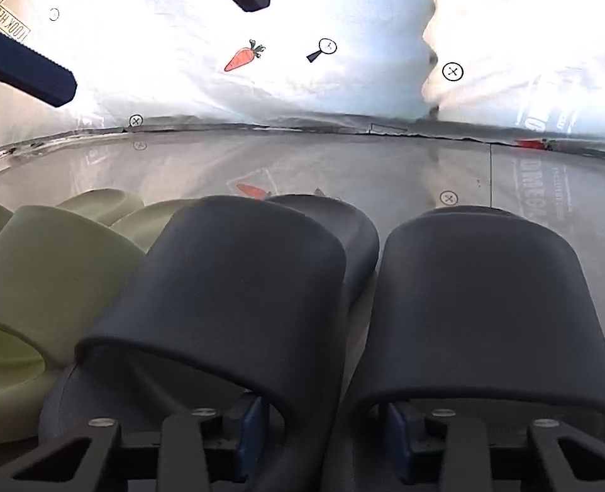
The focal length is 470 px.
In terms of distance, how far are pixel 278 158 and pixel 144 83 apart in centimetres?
36.0

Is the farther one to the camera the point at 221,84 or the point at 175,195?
the point at 221,84

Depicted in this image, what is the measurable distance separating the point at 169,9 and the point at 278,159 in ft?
1.21

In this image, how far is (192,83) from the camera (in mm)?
724

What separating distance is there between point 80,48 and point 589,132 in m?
0.87

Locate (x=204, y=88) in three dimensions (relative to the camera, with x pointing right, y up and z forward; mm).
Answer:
(-158, 255, 721)

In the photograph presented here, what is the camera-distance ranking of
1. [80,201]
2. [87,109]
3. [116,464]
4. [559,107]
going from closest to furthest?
[116,464]
[80,201]
[559,107]
[87,109]

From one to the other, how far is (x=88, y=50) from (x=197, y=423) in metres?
0.88

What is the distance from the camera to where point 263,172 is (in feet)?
1.67

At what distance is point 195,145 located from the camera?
2.151ft

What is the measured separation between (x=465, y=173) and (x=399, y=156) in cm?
9.0

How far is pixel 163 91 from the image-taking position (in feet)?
2.46

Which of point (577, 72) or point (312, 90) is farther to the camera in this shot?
point (312, 90)

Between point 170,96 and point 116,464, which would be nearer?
point 116,464

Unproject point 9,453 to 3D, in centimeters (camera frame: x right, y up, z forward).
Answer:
(-13.7, -9.2, 17.1)

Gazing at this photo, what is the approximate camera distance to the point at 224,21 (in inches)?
26.24

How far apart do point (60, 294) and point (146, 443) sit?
0.468ft

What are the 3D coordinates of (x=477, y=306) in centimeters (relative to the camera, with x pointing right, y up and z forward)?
(4.9, -1.7, 12.5)

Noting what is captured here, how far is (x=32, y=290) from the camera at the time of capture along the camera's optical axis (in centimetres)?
19.2

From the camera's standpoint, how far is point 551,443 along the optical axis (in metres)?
0.07

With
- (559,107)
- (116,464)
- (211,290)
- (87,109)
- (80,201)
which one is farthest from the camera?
(87,109)

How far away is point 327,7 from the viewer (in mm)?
598

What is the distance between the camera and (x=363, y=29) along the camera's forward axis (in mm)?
598
